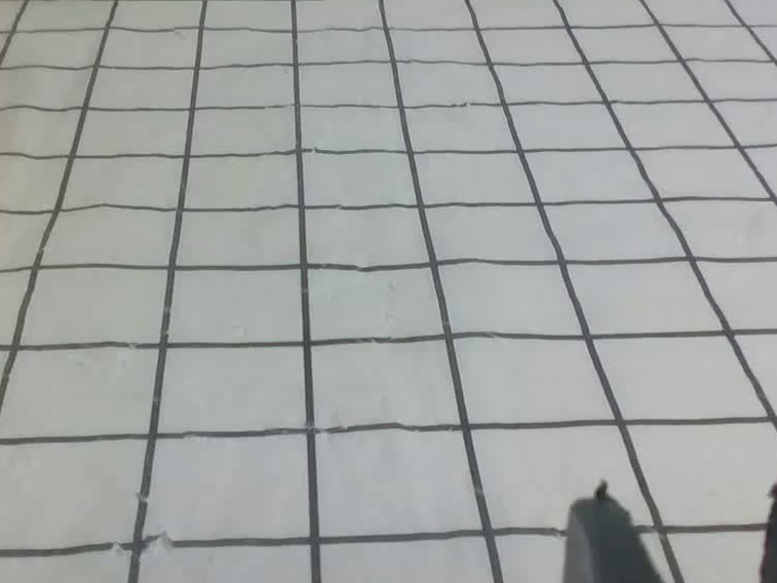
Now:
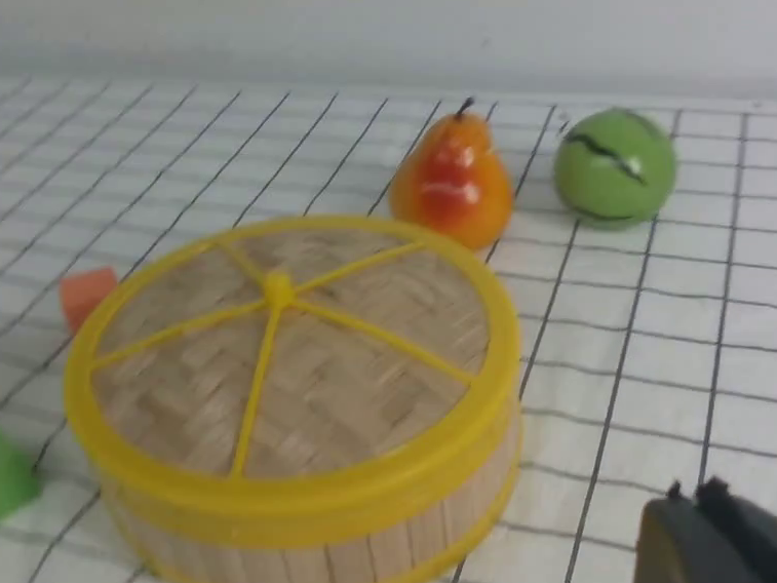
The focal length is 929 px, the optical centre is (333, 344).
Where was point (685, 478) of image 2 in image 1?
[164, 192]
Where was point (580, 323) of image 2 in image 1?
[39, 66]
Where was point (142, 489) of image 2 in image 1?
out of view
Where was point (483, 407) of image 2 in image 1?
out of view
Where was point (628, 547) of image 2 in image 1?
[99, 268]
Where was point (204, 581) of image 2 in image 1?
out of view
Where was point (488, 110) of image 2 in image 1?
out of view
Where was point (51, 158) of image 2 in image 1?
out of view
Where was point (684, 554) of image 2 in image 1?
on the gripper
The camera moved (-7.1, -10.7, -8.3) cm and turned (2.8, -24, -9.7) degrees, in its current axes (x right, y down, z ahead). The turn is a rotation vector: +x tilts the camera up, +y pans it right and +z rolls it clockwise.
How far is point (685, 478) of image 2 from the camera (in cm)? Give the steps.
In image 1: (164, 192)
Lens distortion: small
With the camera's turn undone = (164, 192) rotated by (-2.8, 24, 9.7) degrees = (582, 244)
Disparity in y = 244 - 478 = -234 px
Pixels from centre = 244 - 344 = -100 px
Depth = (focal length * move down - pixels from centre * move ahead) / disparity = (929 * (-10.7) - (-100) * (-8.3)) / (-234) = (-9940.3 - 830) / (-234) = -10770.3 / (-234) = 46.0 cm
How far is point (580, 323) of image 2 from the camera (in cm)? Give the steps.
In image 1: (39, 66)
Lens distortion: small
With the camera's turn undone = (39, 66) rotated by (-2.8, 24, 9.7) degrees = (482, 112)
Disparity in y = 112 - 323 = -211 px
Pixels from centre = 112 - 344 = -232 px
Depth = (focal length * move down - pixels from centre * move ahead) / disparity = (929 * (-10.7) - (-232) * (-8.3)) / (-211) = (-9940.3 - 1925.6) / (-211) = -11865.9 / (-211) = 56.2 cm
